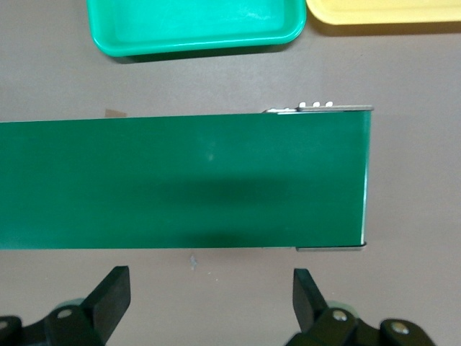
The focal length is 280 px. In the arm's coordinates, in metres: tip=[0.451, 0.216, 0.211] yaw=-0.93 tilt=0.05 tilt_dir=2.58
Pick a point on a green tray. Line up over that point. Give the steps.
Green tray: at (195, 24)
Where the gripper would land: (227, 210)
Gap right in the image ≈ -0.040 m
Gap up in the image ≈ 0.218 m
Image right, in the arm's axes = (cos(yaw), sin(yaw)) = (cos(-0.93), sin(-0.93)) = (0.598, -0.802)
Image up, in the arm's axes = (-sin(yaw), cos(yaw)) = (0.802, 0.598)
Move = gap right · image right + gap up · image up = -0.040 · (0.598, -0.802) + 0.218 · (0.802, 0.598) = (0.151, 0.162) m
New position = tip + move = (0.451, 0.216) + (0.151, 0.162) = (0.602, 0.378) m
Length of the move = √(0.151² + 0.162²) = 0.221 m
Already lined up (within 0.02 m)? 0.221 ≥ 0.02, so no
